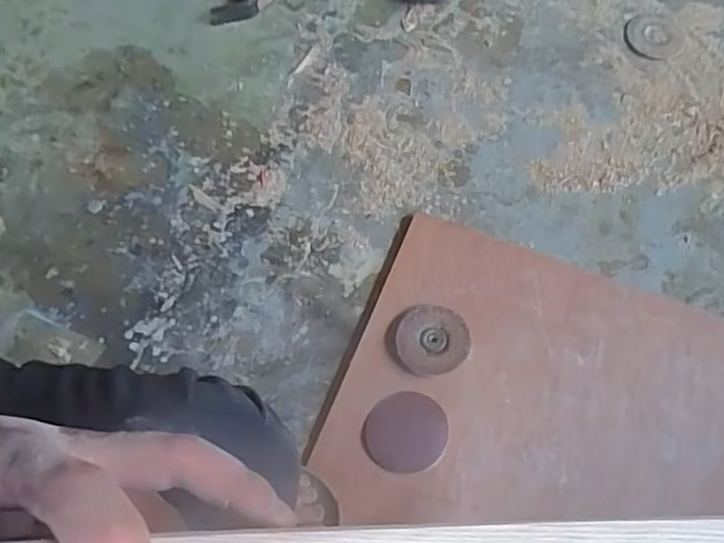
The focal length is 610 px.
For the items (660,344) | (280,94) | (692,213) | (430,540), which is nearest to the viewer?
(430,540)

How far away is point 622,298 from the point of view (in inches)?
30.59

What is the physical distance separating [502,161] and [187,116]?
1.497 ft

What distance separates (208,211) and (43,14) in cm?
43.5

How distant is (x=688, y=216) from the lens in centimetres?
82.4

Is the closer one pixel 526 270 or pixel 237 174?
pixel 526 270

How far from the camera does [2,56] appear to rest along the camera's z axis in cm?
99.5

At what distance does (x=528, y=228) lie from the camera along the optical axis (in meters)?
0.842

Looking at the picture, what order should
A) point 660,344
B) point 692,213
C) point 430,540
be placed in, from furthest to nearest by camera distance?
1. point 692,213
2. point 660,344
3. point 430,540

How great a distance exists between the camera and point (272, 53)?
3.227 ft

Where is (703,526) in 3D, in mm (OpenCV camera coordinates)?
(183, 136, 297)

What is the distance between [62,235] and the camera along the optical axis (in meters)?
0.878

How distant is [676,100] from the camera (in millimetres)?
898

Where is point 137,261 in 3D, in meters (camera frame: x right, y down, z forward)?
(-0.291, -0.008, 0.856)

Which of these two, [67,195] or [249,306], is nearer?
[249,306]

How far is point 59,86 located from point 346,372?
1.983 ft

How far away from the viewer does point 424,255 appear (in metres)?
0.811

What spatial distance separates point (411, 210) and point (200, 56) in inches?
15.93

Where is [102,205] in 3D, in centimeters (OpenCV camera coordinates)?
(-34.5, -8.4, 89.3)

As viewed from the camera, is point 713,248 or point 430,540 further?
point 713,248

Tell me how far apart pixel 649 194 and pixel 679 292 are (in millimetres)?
150

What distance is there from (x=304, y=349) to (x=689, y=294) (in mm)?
517

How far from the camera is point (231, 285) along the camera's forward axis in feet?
2.733
